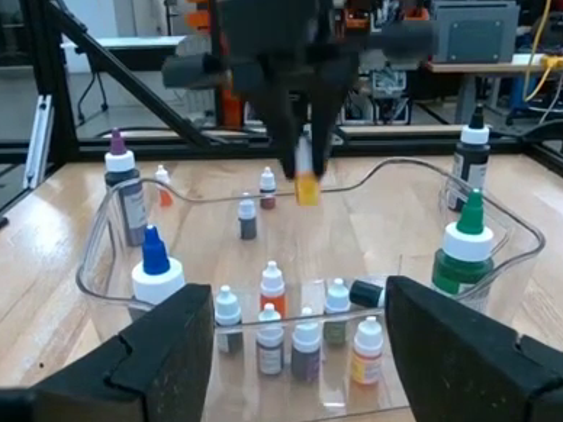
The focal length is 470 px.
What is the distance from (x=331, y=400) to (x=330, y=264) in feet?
0.554

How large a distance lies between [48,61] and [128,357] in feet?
2.311

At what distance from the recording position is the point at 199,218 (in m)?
0.544

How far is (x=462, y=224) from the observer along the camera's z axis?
296mm

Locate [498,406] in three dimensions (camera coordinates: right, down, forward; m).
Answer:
(0.031, 0.028, 0.068)

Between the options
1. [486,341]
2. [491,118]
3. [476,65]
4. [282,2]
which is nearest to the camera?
[486,341]

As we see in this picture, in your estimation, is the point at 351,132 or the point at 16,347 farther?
the point at 351,132

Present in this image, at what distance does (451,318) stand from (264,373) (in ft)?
0.658

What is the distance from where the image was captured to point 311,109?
1.038ft

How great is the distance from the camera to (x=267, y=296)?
34.9cm

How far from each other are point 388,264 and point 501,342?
378mm

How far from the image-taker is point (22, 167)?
719 mm

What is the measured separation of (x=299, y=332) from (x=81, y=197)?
17.63 inches

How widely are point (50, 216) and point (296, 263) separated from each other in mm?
313

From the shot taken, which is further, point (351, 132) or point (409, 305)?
point (351, 132)

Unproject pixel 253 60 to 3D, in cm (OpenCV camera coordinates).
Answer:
(-1.7, -8.9, 27.7)

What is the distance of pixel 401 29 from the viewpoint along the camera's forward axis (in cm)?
28.5

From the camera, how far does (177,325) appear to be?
3.03 inches

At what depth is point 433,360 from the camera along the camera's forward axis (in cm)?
8.6

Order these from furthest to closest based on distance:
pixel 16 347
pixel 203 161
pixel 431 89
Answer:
pixel 431 89 > pixel 203 161 > pixel 16 347

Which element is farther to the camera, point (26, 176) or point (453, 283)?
point (26, 176)

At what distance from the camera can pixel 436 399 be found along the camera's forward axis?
85 millimetres

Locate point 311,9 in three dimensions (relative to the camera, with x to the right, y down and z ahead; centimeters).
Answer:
(1.6, -10.7, 25.2)
